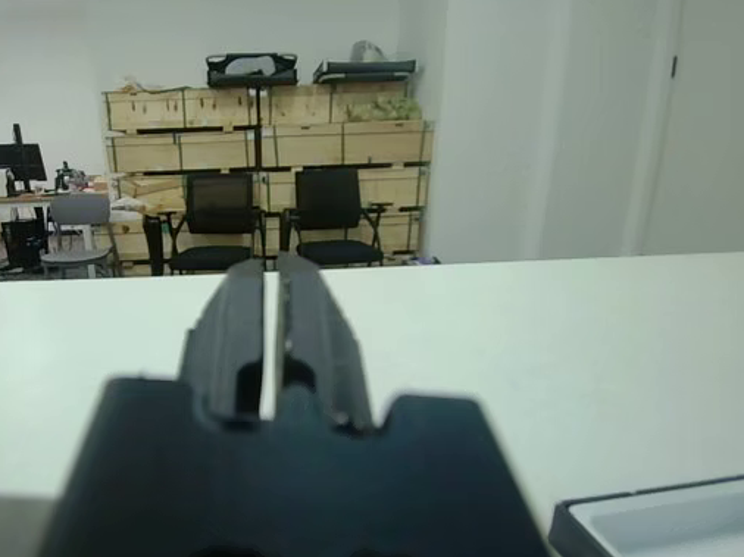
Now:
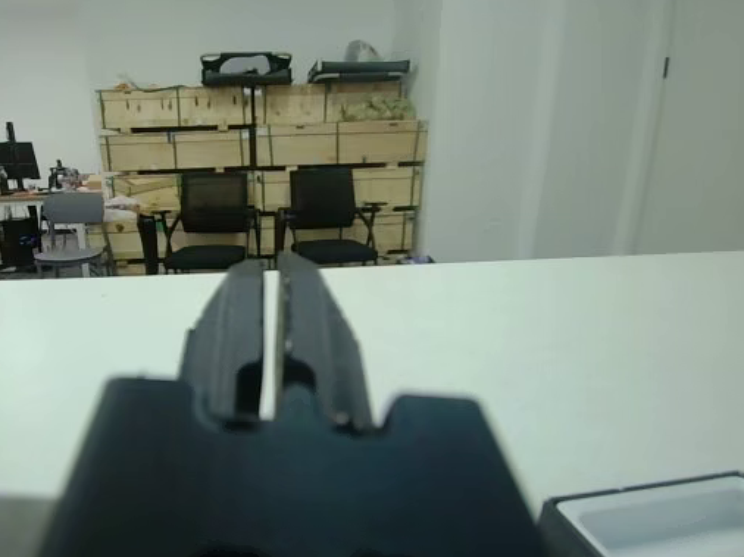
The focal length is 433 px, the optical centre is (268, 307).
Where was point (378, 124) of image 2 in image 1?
[384, 124]
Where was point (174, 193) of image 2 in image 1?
[179, 194]
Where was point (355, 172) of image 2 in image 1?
[360, 173]
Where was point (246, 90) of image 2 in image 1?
[251, 91]
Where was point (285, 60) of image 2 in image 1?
[291, 61]
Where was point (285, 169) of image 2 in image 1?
[291, 170]
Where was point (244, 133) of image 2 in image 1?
[250, 133]
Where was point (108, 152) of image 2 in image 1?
[114, 153]
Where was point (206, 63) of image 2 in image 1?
[212, 65]
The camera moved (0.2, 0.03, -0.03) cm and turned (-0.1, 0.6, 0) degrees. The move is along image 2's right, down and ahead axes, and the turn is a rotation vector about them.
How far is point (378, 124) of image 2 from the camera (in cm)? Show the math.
Same point in image 1: (384, 124)
Lens distortion: small
With the camera's turn undone = (384, 124) rotated by (0.1, -0.6, 0) degrees = (379, 124)
Disparity in x = 379 - 378 = 1 px, too small to triangulate
Depth by eye: about 267.7 cm
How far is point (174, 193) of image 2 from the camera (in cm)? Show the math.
Same point in image 1: (179, 194)
Lens distortion: small
With the camera's turn undone = (179, 194) rotated by (0.1, -0.6, 0) degrees = (174, 193)
Disparity in x = 174 - 174 = 0 px, too small to triangulate
Depth by eye: about 298.3 cm
